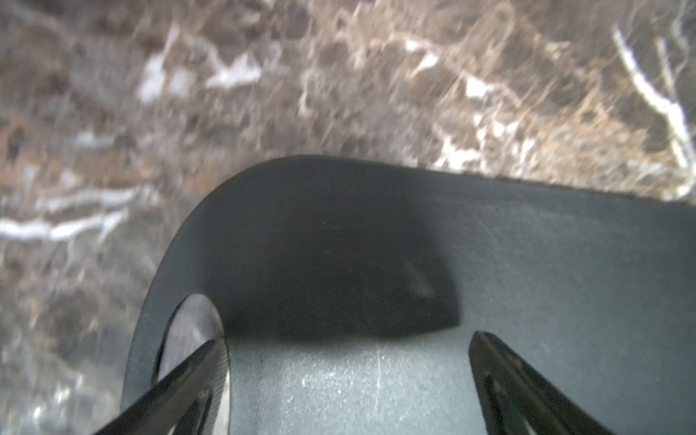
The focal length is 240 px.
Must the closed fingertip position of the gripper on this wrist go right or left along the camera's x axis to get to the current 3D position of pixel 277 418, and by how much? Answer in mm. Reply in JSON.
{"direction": "left", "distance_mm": 26}

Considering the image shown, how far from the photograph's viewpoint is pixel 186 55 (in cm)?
8.8

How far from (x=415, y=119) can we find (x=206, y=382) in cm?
12.1

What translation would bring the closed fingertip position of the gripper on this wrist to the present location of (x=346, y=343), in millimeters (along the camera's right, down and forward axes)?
(1, -2, 2)

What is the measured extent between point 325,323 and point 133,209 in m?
0.082

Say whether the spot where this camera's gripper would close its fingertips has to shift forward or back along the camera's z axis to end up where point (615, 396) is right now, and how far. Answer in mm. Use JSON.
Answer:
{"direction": "forward", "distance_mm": 17}

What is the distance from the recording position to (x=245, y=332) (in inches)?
3.70

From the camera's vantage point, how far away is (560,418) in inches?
2.19

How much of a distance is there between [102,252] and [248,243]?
5.2cm

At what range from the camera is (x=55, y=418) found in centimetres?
9.1

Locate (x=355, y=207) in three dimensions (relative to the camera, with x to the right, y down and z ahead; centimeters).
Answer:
(0.5, -0.2, 9.5)

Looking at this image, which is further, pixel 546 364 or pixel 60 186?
pixel 546 364

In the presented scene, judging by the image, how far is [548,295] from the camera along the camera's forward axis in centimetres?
10.5

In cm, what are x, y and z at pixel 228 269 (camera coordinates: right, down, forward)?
(-4.4, 2.0, 9.2)

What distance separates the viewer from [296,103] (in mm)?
92

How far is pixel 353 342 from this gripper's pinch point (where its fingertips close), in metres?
0.005

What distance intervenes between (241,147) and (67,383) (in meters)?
0.105

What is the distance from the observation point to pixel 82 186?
0.087 meters

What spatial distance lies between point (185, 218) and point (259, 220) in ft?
0.089

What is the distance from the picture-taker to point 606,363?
11.1 centimetres

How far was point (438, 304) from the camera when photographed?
0.100m

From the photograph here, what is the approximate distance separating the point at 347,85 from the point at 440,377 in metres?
0.117

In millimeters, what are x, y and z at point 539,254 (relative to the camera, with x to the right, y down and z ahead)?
(84, 17, 104)

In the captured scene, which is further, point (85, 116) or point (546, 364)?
point (546, 364)
